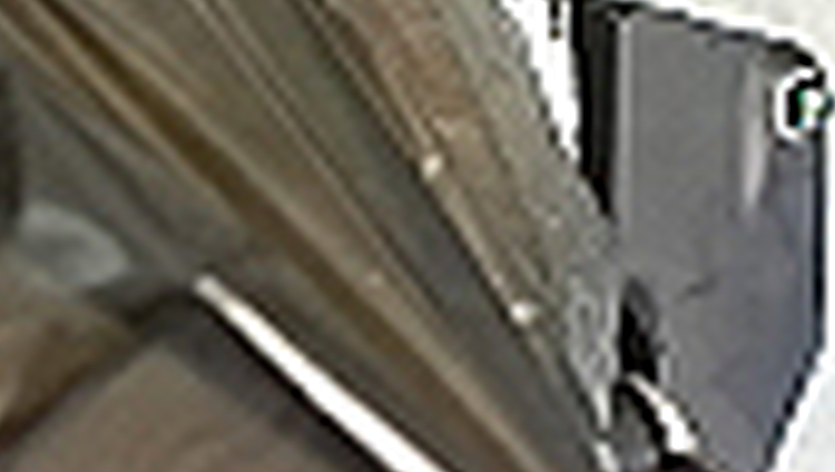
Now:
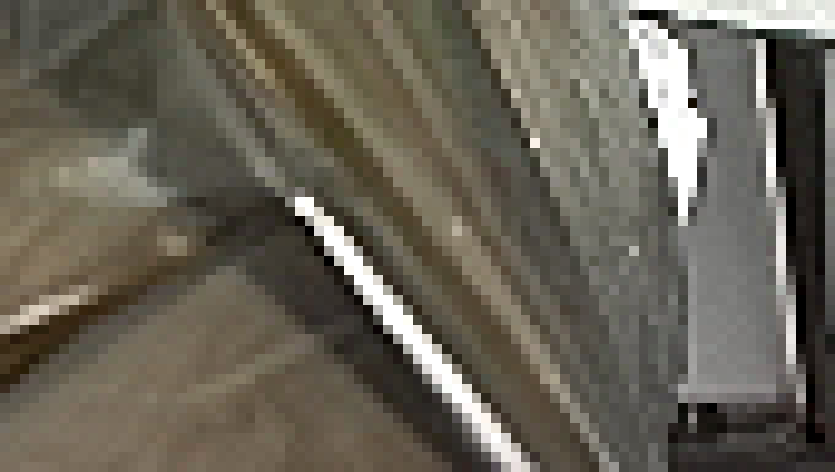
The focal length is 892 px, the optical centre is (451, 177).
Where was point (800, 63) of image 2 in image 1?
[599, 25]
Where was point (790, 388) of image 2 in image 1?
hidden
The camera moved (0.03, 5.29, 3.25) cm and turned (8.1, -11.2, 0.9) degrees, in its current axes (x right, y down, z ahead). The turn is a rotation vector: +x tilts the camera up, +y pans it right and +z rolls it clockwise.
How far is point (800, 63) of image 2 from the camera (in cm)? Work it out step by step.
In image 1: (599, 25)
Lens distortion: small
With the camera's turn undone = (599, 25) rotated by (-8.1, 11.2, -0.9) degrees = (782, 145)
Disparity in y = 145 - 63 = 82 px
Pixels from centre = 145 - 177 = -32 px
Depth = (focal length * move down - pixels from centre * move ahead) / disparity = (892 * 5.29 - (-32) * 3.25) / 82 = (4718.68 - (-104)) / 82 = 4822.68 / 82 = 58.8 cm
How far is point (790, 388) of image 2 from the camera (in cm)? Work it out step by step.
In image 1: hidden, so can't triangulate
Depth by eye: about 55.4 cm
